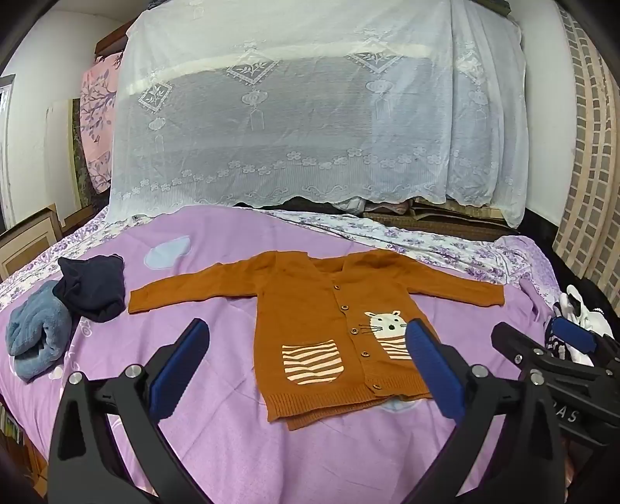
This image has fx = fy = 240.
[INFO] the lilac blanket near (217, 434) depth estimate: 22.1cm
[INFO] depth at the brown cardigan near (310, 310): 43.4cm
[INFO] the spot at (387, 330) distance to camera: 38.3cm
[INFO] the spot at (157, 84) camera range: 67.7cm
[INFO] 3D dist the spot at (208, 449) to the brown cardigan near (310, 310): 29.8cm
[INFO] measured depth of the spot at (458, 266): 56.7cm
